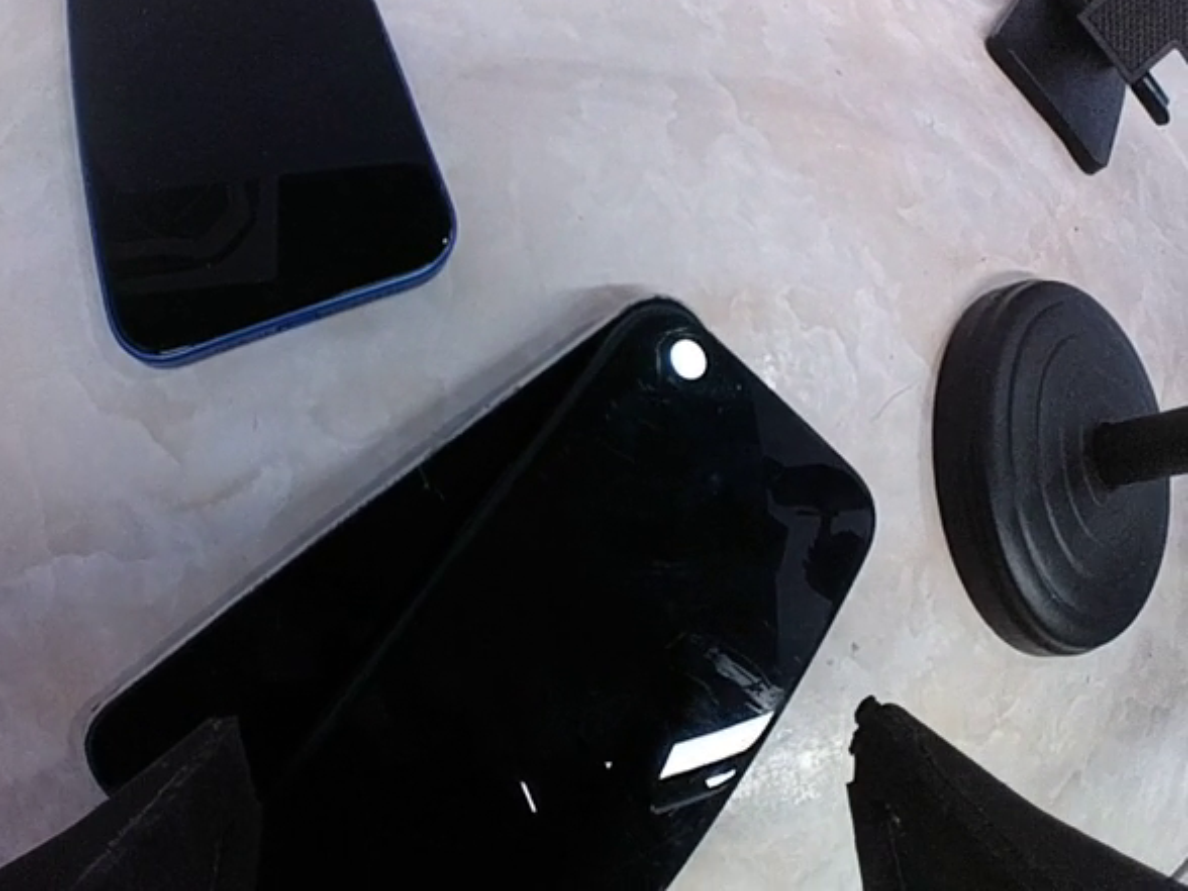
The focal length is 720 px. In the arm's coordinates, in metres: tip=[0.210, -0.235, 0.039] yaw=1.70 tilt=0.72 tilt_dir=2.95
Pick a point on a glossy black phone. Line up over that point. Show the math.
Glossy black phone: at (562, 588)
Where the gripper would land: (516, 727)
Offset right in the picture ≈ 0.008 m
Offset up in the picture ≈ 0.024 m
Picture right, in the arm's axes = (cos(yaw), sin(yaw)) = (cos(1.70), sin(1.70)) = (-0.129, 0.992)
Picture up, in the arm's axes = (-sin(yaw), cos(yaw)) = (-0.992, -0.129)
Move = offset right × picture right + offset up × picture up = 0.008 × (-0.129, 0.992) + 0.024 × (-0.992, -0.129) = (-0.025, 0.005) m
Goal = tip + move = (0.210, -0.235) + (-0.025, 0.005) = (0.185, -0.230) m
Distance to move = √((-0.025)² + 0.005²) = 0.025 m
Lined up before the move (within 0.02 m)? 0.025 ≥ 0.02, so no
